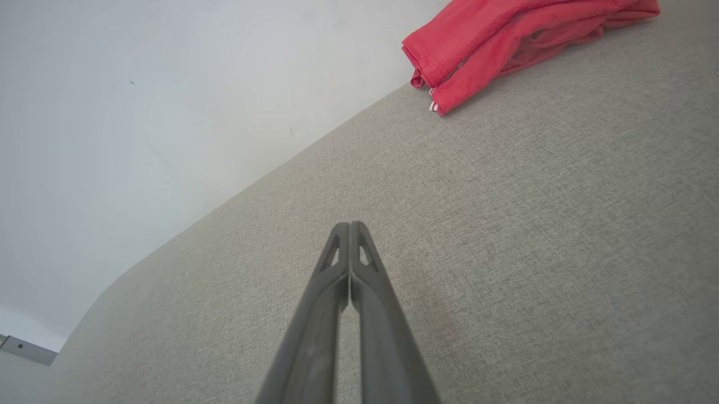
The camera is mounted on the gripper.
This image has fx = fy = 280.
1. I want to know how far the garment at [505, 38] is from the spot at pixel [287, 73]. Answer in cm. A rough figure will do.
43 cm.
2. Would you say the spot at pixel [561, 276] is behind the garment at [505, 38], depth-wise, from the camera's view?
No.
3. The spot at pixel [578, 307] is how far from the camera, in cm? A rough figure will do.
12 cm.
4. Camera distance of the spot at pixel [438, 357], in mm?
139 mm.
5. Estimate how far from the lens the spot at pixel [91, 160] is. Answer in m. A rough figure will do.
0.58 m.
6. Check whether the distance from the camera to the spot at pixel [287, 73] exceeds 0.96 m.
No.
